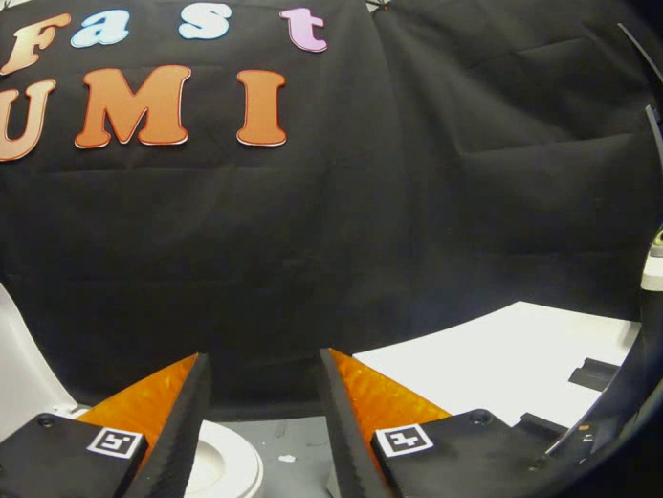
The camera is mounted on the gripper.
i need the depth for the white table at column 508, row 363
Options: 49 cm | 97 cm | 12 cm | 25 cm
49 cm
What's the depth of the surface at column 35, row 186 in this frame?
Options: 72 cm | 134 cm | 38 cm
72 cm
In this picture, how far from the camera is the surface at column 84, row 79?
Options: 142 cm | 70 cm
70 cm
What distance separates the surface at column 103, row 336 from the camera?
Options: 46 cm | 93 cm
93 cm
How far does the surface at column 53, row 171 sit from the white table at column 508, row 363?
Options: 103 cm | 215 cm | 310 cm | 149 cm
149 cm
the camera and the surface at column 292, row 344 less than 57 cm apart?
Options: No | Yes
No
Estimate, in the real 3D scene, the distance from the surface at column 346, row 286 to the surface at column 84, row 79.
Options: 297 cm | 147 cm
147 cm
Estimate how far from the lens the surface at column 53, row 171 is.
Options: 74 cm | 50 cm
74 cm
